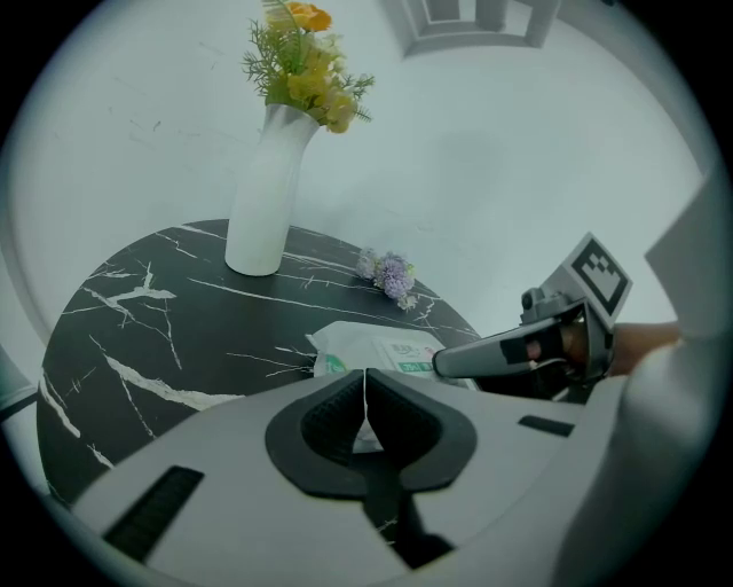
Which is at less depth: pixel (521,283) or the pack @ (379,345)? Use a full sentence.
Of pixel (521,283) and the pack @ (379,345), nearest the camera position is the pack @ (379,345).

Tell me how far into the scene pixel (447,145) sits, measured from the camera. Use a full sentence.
In camera coordinates, pixel (447,145) has a depth of 0.468 meters.

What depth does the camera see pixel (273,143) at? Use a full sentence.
From the viewpoint of this photo, pixel (273,143) is 0.161 meters away.

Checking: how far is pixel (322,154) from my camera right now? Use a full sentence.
Relative to the camera, pixel (322,154) sits at a depth of 0.488 meters.

